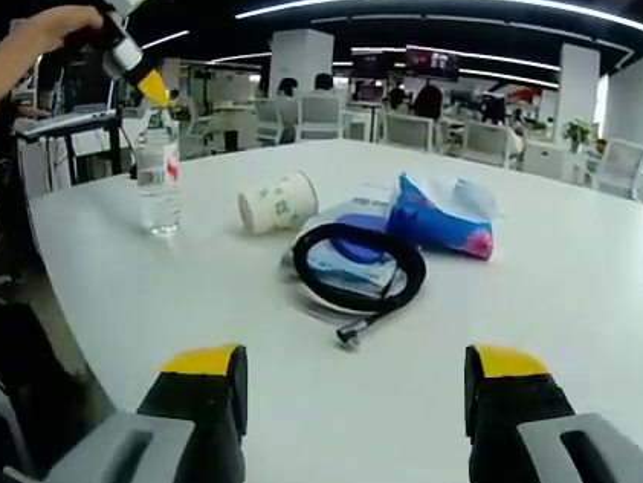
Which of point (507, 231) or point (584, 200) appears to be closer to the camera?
point (507, 231)

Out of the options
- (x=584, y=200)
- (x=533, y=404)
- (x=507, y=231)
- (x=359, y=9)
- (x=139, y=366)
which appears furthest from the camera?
(x=359, y=9)

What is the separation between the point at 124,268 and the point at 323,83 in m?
3.996

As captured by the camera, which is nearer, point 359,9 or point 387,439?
point 387,439

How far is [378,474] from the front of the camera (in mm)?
136

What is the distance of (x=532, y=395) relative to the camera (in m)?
0.069

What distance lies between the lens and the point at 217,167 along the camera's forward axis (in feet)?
2.651

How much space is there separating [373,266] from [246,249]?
0.152 metres

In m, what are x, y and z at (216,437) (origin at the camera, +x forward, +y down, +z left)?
(0.069, 0.051, 0.028)

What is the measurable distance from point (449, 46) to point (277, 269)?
17.087 feet

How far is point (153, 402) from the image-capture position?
0.073m

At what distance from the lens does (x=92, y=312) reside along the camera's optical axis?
241 mm

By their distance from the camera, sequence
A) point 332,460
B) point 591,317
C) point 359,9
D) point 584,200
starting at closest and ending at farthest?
point 332,460 → point 591,317 → point 584,200 → point 359,9

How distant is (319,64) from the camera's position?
171.30 inches

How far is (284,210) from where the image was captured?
41.0 centimetres

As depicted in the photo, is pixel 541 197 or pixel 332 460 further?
pixel 541 197

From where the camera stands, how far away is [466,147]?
250.6 centimetres

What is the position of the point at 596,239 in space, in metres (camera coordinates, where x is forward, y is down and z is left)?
(0.406, 0.012, -0.468)

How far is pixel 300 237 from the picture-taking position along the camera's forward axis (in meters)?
0.343

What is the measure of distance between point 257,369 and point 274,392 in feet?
0.079

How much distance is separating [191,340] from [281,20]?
5.348m

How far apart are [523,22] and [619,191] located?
10.319ft

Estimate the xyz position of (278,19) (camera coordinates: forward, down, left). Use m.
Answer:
(4.193, -3.478, 0.750)
